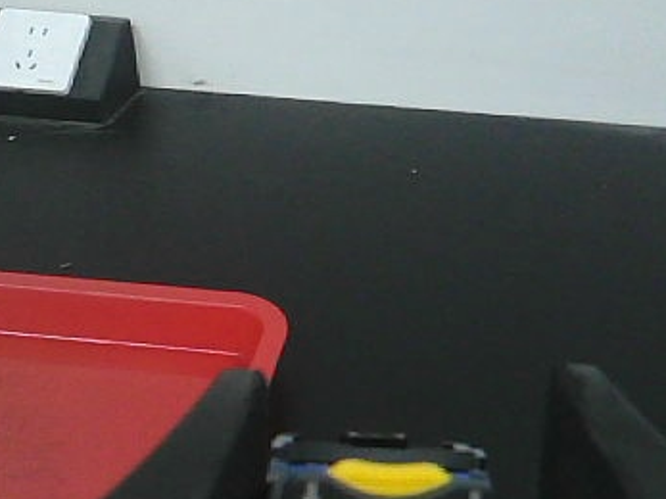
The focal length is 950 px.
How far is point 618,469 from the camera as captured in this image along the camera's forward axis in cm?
9.0

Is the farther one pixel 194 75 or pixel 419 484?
pixel 194 75

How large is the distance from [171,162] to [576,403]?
0.72 m

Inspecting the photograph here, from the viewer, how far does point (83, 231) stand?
71.0 cm

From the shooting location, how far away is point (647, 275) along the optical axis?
2.162 ft

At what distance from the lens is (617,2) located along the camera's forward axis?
32.00 inches

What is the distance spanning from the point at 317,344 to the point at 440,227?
0.548 feet

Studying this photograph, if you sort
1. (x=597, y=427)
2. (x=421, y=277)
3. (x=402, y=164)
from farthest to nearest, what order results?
(x=402, y=164), (x=421, y=277), (x=597, y=427)

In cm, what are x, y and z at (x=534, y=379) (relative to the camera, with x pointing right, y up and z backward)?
(12.1, -7.8, -56.7)

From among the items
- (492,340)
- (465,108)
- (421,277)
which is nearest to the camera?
(492,340)

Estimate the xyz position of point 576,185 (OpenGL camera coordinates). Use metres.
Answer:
(0.202, 0.053, -0.772)

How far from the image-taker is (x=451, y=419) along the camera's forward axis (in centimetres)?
53.9

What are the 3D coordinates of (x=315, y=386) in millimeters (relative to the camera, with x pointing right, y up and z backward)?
(-10, -81, -563)

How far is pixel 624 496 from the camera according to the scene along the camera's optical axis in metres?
0.09

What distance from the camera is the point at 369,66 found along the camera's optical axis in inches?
34.95

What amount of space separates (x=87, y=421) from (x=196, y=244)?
18.6 centimetres

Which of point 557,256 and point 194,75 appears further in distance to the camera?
point 194,75

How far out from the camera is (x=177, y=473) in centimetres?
9.2

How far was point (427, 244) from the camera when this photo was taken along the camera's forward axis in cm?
69.3

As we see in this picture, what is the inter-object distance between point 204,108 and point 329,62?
0.410ft

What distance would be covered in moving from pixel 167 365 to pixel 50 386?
0.07 m

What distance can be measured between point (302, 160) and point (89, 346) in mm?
279

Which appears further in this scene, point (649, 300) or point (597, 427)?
point (649, 300)
